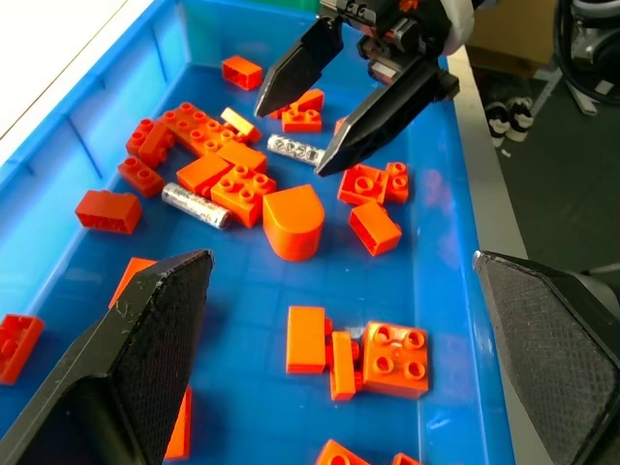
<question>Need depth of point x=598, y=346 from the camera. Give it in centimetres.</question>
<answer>5.8 cm</answer>
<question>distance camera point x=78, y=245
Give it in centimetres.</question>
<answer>22.1 cm</answer>
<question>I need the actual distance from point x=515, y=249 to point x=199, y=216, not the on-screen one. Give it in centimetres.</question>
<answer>21.0 cm</answer>
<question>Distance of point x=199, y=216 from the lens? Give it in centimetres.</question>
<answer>23.6 cm</answer>
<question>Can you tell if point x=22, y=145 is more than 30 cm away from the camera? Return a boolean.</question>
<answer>false</answer>
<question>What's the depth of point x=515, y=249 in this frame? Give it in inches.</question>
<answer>10.1 in</answer>
